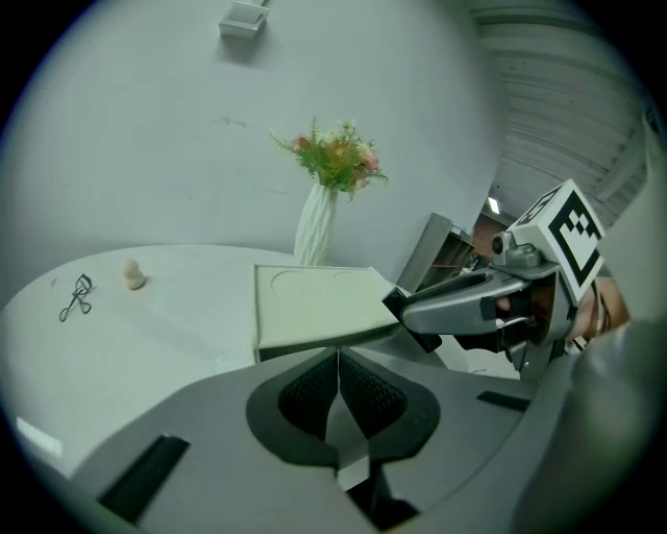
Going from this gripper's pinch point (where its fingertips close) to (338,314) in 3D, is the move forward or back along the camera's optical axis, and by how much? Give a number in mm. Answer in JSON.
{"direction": "forward", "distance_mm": 98}

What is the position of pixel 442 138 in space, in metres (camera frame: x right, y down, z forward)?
(0.493, -0.598, 0.513)

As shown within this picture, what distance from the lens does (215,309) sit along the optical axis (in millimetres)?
221

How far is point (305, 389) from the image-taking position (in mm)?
69

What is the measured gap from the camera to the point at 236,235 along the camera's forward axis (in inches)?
15.37

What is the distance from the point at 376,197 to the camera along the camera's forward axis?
0.55 metres

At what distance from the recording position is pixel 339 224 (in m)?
0.54

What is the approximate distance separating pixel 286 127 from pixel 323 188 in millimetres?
227

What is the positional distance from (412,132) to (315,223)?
0.56 m

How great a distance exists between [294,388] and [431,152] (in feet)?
2.84

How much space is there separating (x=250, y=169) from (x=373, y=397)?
46.0 centimetres

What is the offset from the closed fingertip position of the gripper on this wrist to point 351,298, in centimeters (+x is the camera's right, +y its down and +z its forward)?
(1.9, -0.5, 13.5)

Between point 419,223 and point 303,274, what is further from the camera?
point 419,223

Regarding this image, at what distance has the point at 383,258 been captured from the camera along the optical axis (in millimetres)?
759

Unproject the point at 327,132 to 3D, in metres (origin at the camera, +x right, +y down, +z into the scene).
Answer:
(-0.012, -0.231, 0.219)

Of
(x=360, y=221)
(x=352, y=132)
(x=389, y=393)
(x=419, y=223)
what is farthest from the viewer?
(x=419, y=223)

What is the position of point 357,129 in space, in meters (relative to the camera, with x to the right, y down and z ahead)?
(0.068, -0.410, 0.374)

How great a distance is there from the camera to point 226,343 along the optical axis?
184mm

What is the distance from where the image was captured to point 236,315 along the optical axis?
0.23m

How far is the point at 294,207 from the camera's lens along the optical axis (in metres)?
0.43

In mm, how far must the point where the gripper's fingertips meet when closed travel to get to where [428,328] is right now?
72

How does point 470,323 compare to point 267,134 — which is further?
point 267,134

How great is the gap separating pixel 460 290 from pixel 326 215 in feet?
0.80

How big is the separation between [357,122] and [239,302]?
1.818 ft

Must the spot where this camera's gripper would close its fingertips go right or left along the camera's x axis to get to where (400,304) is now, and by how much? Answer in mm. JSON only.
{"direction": "right", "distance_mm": 55}

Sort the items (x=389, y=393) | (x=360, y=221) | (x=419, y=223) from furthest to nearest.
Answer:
(x=419, y=223)
(x=360, y=221)
(x=389, y=393)
